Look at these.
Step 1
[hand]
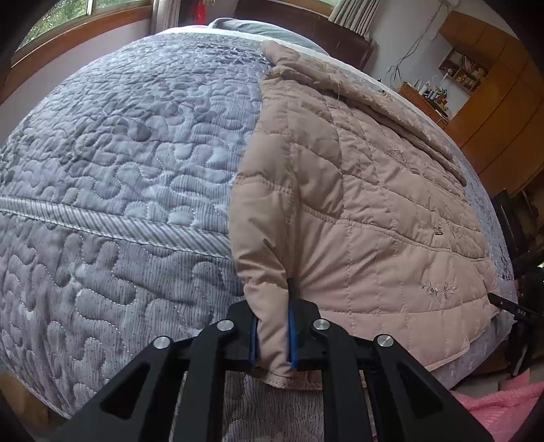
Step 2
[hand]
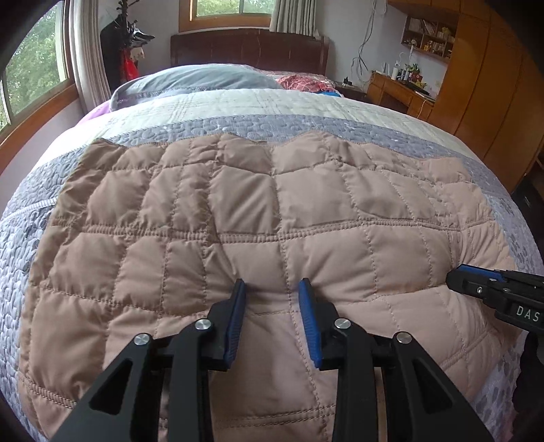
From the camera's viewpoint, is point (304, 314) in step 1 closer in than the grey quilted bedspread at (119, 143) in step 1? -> Yes.
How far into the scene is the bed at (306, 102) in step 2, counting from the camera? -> Looks like 0.384 m.
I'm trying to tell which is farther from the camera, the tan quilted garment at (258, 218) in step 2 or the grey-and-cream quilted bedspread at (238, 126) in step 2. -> I think the grey-and-cream quilted bedspread.
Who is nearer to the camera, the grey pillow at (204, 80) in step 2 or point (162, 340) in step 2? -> Should be point (162, 340) in step 2.
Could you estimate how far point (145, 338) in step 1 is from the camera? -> That's 0.087 m.
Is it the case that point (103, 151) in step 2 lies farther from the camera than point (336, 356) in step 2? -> Yes.
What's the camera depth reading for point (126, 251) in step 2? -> Close to 0.108 m.
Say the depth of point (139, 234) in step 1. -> The depth is 0.113 m.
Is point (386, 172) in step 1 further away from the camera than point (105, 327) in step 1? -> Yes.
